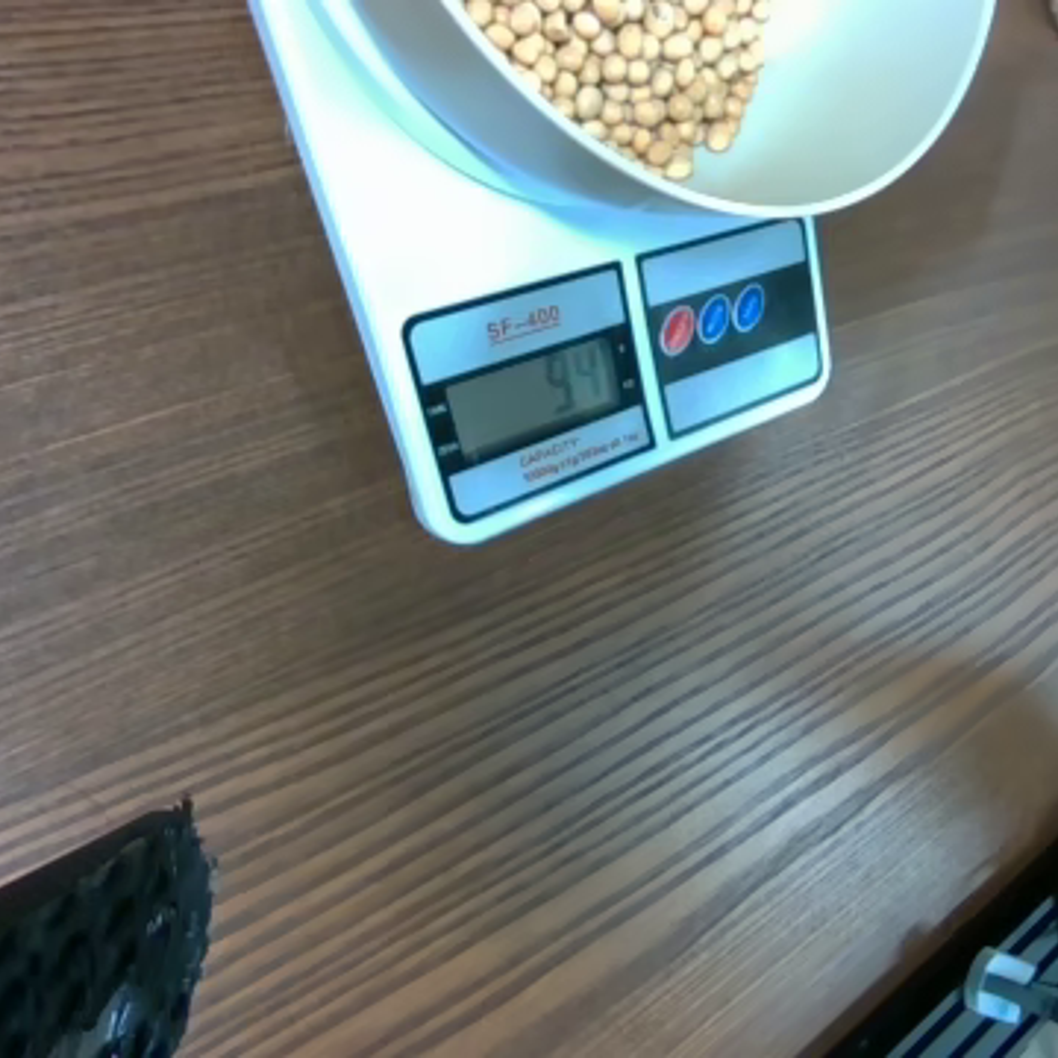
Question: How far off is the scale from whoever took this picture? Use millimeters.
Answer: 267mm

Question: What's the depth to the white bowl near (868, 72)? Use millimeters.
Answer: 242mm

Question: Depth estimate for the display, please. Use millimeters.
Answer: 261mm

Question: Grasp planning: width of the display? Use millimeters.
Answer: 20mm

